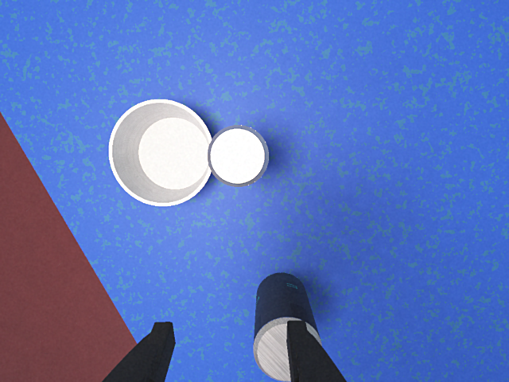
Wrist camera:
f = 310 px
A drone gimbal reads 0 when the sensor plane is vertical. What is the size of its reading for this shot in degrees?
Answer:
83
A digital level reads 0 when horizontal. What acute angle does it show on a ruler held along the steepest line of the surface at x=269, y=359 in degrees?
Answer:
0
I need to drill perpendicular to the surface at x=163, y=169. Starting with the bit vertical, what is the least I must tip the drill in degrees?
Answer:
0
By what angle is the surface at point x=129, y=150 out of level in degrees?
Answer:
78
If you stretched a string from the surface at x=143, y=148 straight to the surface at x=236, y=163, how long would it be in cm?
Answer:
18.6
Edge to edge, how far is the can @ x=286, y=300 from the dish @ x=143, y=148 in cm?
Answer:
14.0
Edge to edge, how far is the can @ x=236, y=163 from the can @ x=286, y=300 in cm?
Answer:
13.0
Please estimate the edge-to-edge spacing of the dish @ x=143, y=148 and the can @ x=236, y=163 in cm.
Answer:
0.7
